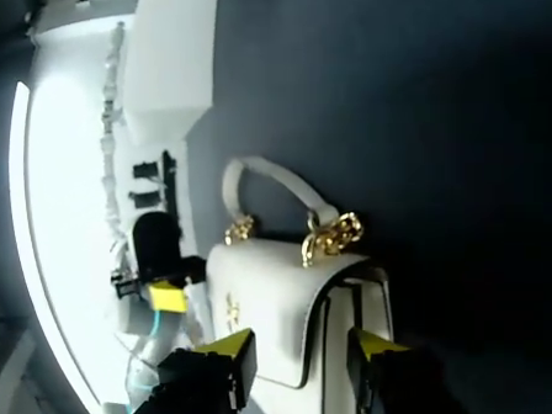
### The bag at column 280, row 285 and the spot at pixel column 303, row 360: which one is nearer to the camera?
The spot at pixel column 303, row 360 sits closer.

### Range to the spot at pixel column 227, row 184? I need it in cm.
Somewhere near 29.9 centimetres.

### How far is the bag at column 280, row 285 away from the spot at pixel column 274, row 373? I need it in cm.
About 5.2 centimetres, straight-line.

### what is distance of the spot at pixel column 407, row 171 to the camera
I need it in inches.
Its depth is about 4.3 inches.

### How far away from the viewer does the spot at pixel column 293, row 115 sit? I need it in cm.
Roughly 18.9 centimetres from the viewpoint.

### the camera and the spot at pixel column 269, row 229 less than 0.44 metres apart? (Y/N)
Y

